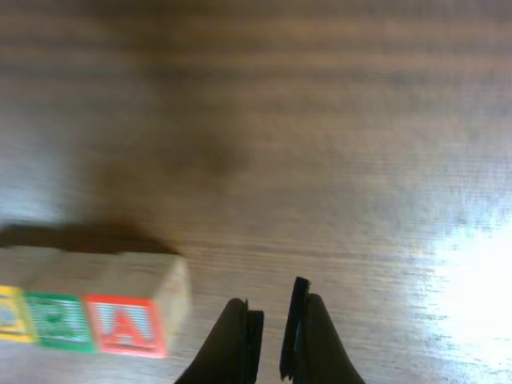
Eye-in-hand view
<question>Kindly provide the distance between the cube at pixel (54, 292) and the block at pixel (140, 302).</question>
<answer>around 36 mm</answer>
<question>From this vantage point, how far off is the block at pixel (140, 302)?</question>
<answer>around 131 mm</answer>
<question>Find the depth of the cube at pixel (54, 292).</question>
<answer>around 136 mm</answer>
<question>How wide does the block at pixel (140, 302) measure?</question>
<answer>around 44 mm</answer>
